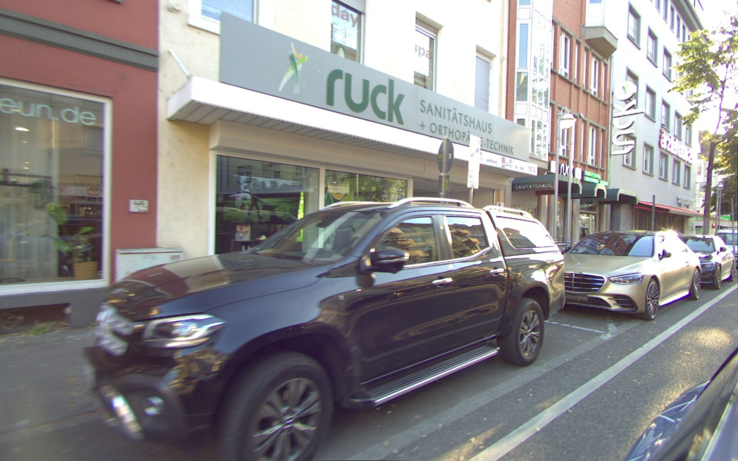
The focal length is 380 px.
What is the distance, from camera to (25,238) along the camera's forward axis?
5.44m

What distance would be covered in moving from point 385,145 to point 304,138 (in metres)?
1.61

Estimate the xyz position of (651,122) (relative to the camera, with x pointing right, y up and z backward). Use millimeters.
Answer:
(16066, 5553, -21316)

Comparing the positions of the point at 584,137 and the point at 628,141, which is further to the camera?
the point at 628,141

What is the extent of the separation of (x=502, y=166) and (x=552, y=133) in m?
5.78

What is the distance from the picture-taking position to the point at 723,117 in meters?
15.1

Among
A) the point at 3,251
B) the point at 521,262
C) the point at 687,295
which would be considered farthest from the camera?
the point at 687,295

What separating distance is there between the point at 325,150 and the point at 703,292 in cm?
926

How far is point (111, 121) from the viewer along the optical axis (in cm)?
530

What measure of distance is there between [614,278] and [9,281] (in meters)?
9.14

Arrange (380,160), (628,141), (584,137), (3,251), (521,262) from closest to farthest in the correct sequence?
(521,262), (3,251), (380,160), (584,137), (628,141)

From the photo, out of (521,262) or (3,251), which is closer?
(521,262)

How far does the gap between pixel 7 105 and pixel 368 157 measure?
5.31 m

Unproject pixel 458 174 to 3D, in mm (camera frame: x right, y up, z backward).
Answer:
(2339, 1217, -9466)

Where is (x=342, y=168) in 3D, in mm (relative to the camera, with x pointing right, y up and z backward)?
(-431, 1132, -7728)

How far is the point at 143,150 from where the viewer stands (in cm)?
549

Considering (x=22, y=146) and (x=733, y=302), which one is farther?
(x=733, y=302)

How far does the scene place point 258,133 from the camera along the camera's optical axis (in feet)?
20.0

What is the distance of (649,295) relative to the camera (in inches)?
247

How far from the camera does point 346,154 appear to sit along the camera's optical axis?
7237 millimetres

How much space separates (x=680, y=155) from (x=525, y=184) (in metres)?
21.9

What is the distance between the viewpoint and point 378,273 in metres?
4.46

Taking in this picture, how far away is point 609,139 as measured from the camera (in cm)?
1707
